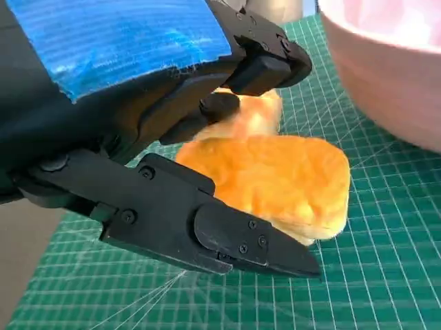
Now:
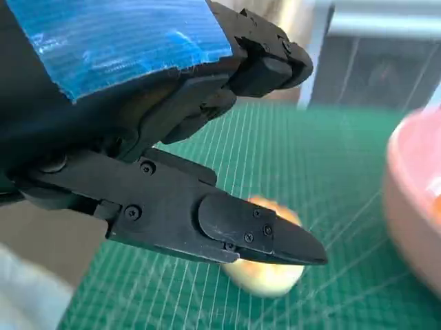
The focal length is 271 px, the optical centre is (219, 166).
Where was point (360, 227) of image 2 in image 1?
[333, 118]
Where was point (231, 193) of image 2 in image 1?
hidden
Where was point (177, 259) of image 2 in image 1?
hidden
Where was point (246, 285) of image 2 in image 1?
hidden
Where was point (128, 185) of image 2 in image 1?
on the gripper
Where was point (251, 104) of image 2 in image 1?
hidden
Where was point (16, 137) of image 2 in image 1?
on the gripper
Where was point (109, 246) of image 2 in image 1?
hidden
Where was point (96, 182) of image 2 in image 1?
on the gripper
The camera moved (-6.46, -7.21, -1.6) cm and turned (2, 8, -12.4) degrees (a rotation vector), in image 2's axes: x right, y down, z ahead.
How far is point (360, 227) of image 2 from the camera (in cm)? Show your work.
Same point in image 1: (333, 118)
Lens distortion: small
Corrected for the turn = (333, 118) rotated by (-2, -8, 12.4) degrees = (297, 150)
Disparity in y = 150 - 227 = -77 px
Pixels from centre = 150 - 166 = -16 px
Depth = (focal length × move down - pixels from centre × move ahead) / disparity = (271 × (-7.21) - (-16) × (-1.6)) / (-77) = (-1953.91 - 25.6) / (-77) = -1979.51 / (-77) = 25.7 cm
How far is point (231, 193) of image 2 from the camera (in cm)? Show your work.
Same point in image 1: hidden, so can't triangulate
Estimated depth ≈ 28.8 cm
